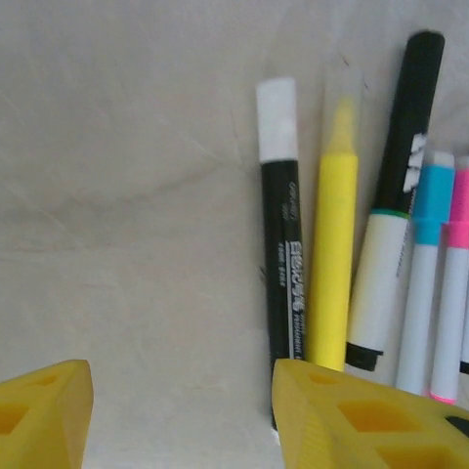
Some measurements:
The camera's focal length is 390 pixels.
Left/right offset of the black marker @ (282, 263) with respect to the end effector? [mm] No need to be exact.
right by 39 mm
Give the fingertip-relative position of the white cap @ (277, 117), gripper frame. [mm] No need to be exact.
right by 40 mm, then up by 47 mm, then forward by 95 mm
Give the lateral move that would center the gripper on the yellow highlighter @ (333, 263). [mm] No need to be exact.
right by 61 mm
